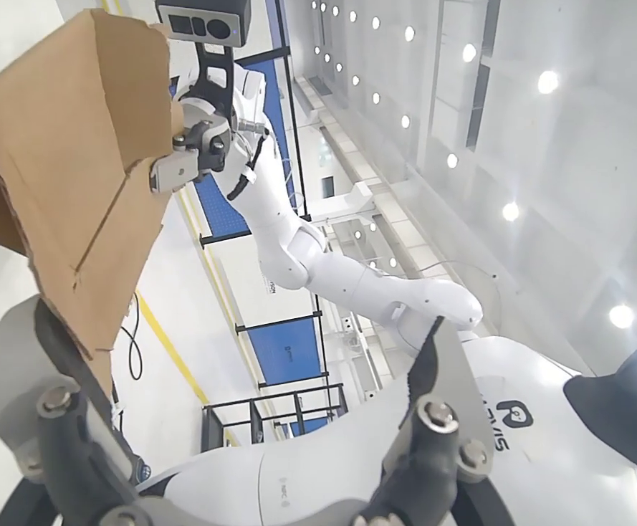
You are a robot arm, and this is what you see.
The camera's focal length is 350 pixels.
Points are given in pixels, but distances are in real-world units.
The distance of pixel (3, 252) from pixel (188, 110) is about 21.7 cm.
Pixel (14, 293) and pixel (259, 317) sit about 409.4 cm from each other.
The camera sees pixel (14, 293) at a depth of 27.1 cm.
The depth gap between pixel (590, 415) and the farther pixel (626, 332) is 335.2 cm.
The distance from the camera to pixel (3, 252) is 26.9 cm.
From the camera, pixel (259, 317) is more distant than pixel (132, 74) by 412.6 cm.
The z-distance from the camera to pixel (188, 110) is 31.0 cm.
